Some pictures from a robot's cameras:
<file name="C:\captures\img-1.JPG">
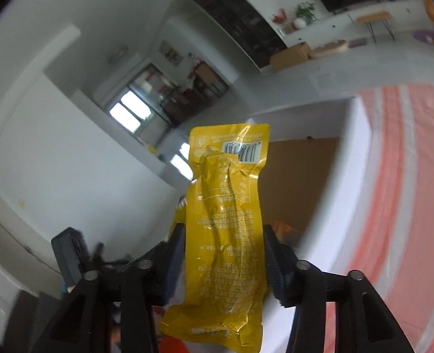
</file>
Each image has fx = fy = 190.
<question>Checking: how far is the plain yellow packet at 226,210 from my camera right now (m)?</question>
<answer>0.11m, roughly.</answer>
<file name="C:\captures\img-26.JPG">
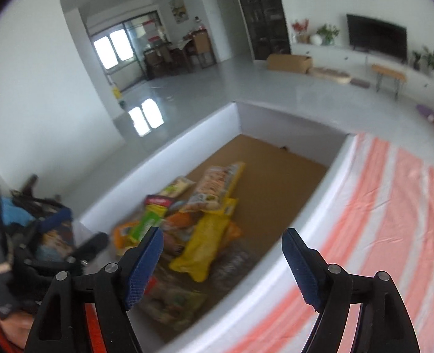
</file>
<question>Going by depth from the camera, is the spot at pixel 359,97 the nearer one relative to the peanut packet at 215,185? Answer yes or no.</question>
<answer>no</answer>
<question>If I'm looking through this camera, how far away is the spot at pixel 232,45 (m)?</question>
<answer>Roughly 3.52m from the viewpoint.</answer>
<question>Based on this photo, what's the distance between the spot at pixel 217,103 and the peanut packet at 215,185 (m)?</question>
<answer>My estimate is 1.90m.</answer>
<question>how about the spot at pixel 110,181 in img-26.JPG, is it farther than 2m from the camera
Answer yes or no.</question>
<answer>no</answer>
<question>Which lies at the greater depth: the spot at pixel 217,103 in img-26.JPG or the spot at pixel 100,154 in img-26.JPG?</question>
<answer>That's the spot at pixel 217,103 in img-26.JPG.</answer>
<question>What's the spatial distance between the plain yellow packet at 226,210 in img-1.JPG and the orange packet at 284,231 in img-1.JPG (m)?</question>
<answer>Approximately 0.22m.</answer>
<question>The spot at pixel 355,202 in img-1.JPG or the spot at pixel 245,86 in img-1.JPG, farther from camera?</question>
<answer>I'd go with the spot at pixel 245,86 in img-1.JPG.</answer>
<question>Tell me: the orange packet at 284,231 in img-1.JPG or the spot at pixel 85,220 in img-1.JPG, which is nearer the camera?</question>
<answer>The nearer one is the orange packet at 284,231 in img-1.JPG.</answer>
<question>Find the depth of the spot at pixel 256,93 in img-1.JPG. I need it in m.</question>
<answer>Maybe 2.52m.</answer>
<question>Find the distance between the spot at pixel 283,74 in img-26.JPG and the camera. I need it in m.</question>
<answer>2.32m from the camera.</answer>
